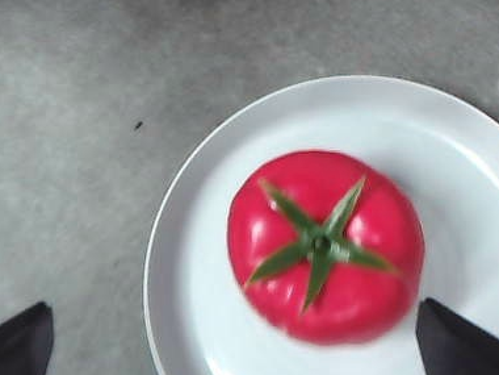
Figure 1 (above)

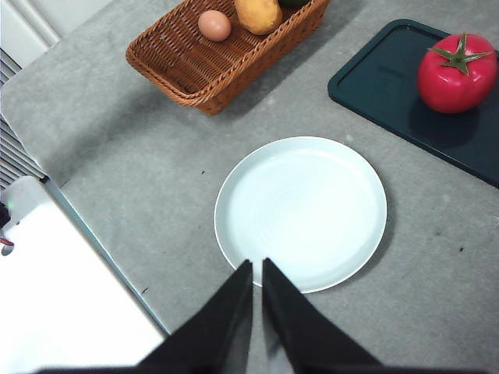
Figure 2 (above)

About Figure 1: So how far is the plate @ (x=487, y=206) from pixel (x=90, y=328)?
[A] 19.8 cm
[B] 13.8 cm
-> A
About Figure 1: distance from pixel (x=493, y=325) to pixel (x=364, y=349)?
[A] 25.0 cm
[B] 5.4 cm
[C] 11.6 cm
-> B
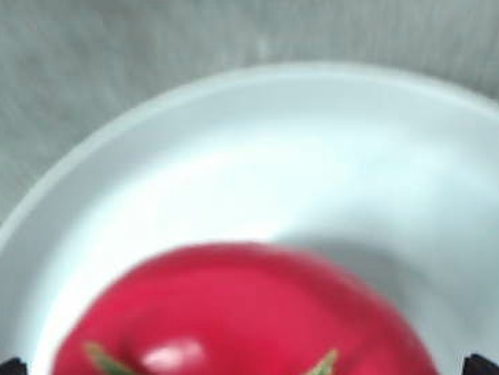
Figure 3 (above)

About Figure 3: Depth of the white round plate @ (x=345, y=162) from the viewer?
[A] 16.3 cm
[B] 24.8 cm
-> A
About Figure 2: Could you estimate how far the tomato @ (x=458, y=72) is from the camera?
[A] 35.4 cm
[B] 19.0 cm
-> A
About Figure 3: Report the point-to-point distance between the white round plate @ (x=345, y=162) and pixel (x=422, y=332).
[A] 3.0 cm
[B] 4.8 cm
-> B
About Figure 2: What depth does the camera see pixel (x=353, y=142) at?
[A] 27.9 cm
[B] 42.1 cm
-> B
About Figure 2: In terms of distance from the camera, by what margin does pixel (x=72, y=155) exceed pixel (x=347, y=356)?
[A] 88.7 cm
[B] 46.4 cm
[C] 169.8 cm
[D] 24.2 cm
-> B
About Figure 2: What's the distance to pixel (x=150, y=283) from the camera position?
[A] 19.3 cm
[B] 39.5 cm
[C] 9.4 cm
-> B
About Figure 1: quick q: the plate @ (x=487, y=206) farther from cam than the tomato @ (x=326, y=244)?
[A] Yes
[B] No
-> A
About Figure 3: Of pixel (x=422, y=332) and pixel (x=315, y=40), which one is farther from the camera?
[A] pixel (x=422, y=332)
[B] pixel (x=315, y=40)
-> B
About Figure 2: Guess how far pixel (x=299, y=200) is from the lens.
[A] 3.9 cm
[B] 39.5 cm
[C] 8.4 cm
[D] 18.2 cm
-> B
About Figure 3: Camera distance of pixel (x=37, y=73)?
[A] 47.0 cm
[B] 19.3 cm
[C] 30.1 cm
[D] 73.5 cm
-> B
